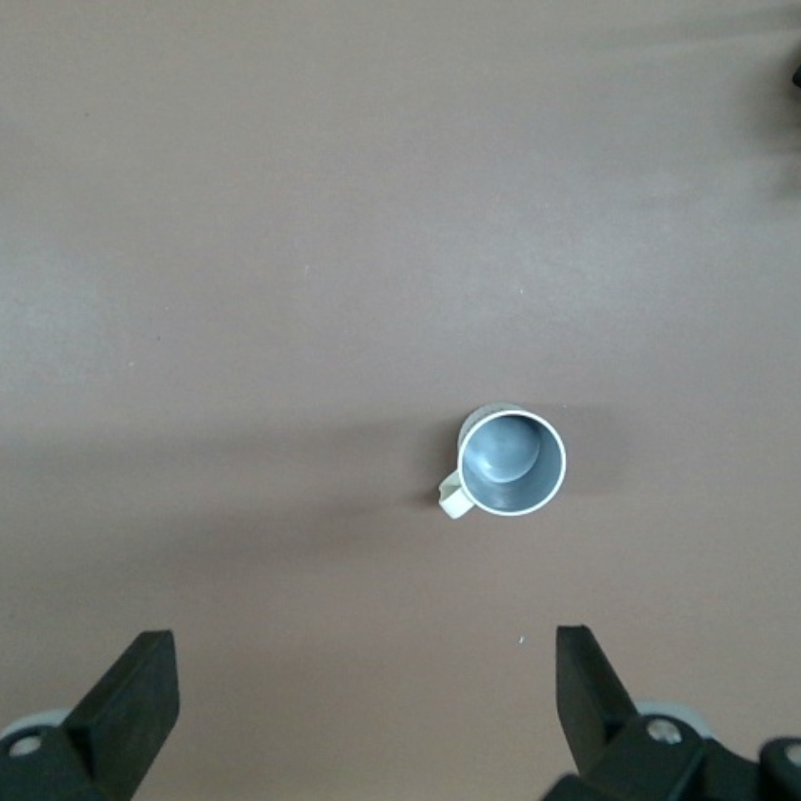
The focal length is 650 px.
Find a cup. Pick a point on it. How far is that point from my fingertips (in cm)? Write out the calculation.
Where the fingertips would meet: at (368, 638), depth ≈ 16.4 cm
Cup: at (509, 474), depth ≈ 59.6 cm
Ahead = object depth − fingertip depth = 59.6 − 16.4 = 43.2 cm
Right of the fingertips ≈ 10.1 cm
Down from the fingertips ≈ 0.6 cm
Straight-line distance = √(ahead² + right² + down²) = √(43.2² + 10.1² + 0.6²) = 44.4 cm
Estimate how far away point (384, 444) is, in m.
0.600
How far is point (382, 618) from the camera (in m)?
0.619
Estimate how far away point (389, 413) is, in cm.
59.7
